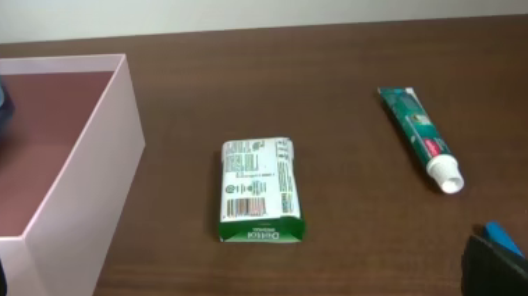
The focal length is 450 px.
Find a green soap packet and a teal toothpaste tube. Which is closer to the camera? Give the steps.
Green soap packet: at (259, 218), depth ~ 29.1 cm
Teal toothpaste tube: at (399, 96), depth ~ 42.0 cm
Compare the depths: 29.1 < 42.0
Closer: green soap packet
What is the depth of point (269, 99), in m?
0.463
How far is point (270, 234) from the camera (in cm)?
29.8
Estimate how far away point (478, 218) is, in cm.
30.9
